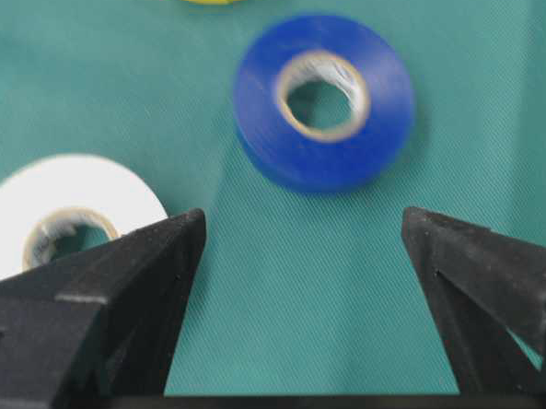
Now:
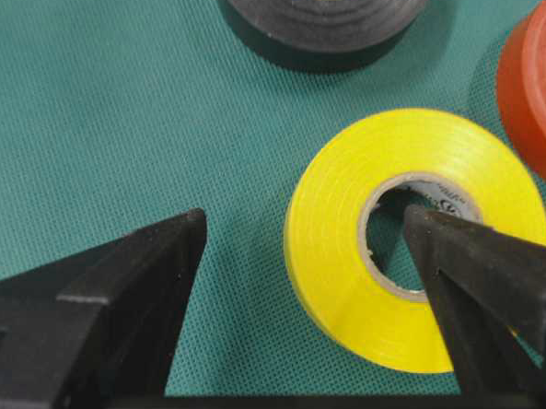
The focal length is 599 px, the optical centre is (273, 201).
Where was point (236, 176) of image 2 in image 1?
out of view
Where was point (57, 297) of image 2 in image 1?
on the gripper
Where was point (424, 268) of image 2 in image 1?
on the gripper
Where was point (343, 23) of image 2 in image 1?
out of view
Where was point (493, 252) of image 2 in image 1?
on the gripper
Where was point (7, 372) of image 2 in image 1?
on the gripper
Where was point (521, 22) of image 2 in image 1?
out of view
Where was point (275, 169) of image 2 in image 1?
out of view
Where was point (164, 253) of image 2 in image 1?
on the gripper
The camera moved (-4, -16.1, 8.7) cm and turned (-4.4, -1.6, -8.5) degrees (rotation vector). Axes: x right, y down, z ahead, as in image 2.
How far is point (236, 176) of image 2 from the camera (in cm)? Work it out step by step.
In image 1: out of view, so can't triangulate
Depth ≈ 18.6 cm
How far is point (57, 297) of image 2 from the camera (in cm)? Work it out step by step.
In image 1: it moves with the camera, so can't triangulate
Depth ≈ 8.5 cm
